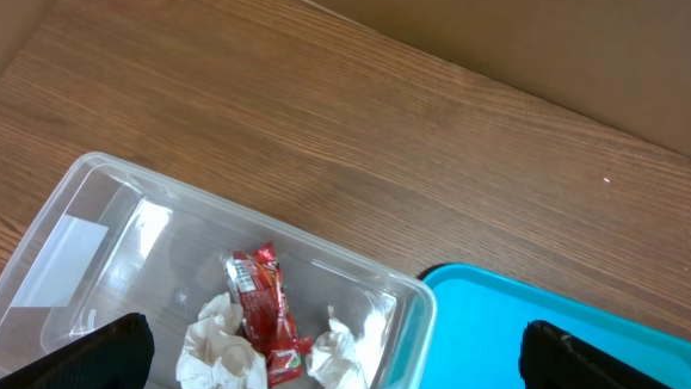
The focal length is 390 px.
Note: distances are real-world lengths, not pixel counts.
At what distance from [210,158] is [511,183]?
1.096 ft

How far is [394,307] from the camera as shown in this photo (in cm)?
38.6

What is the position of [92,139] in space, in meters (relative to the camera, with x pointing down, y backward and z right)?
(-0.063, -0.431, -0.287)

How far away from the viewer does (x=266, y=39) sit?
0.470 meters

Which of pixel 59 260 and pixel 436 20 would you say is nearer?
pixel 59 260

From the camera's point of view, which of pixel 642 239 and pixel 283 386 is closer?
pixel 283 386

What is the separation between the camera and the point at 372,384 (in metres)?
0.363

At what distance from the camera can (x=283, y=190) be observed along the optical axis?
0.421 metres

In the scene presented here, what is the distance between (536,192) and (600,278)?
0.109 m

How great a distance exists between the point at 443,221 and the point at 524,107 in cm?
17.0

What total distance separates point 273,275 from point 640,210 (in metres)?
0.398

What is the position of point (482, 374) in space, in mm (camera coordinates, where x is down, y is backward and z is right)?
(175, -376, 133)

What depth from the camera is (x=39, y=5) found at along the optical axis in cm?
46.6

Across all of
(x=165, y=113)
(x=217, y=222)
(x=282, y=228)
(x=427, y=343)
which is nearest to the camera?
(x=427, y=343)

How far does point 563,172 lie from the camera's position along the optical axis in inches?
17.12

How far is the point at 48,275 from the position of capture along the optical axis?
0.319 metres

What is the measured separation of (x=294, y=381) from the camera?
0.365m

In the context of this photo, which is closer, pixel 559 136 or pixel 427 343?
pixel 427 343

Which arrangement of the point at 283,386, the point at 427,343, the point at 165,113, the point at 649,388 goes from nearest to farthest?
the point at 649,388 < the point at 427,343 < the point at 283,386 < the point at 165,113

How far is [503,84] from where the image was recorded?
462 millimetres

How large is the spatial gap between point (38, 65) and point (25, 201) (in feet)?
0.553

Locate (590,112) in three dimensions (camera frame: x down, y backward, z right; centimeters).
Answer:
(-9.4, -44.7, 28.0)

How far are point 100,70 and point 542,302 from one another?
555mm
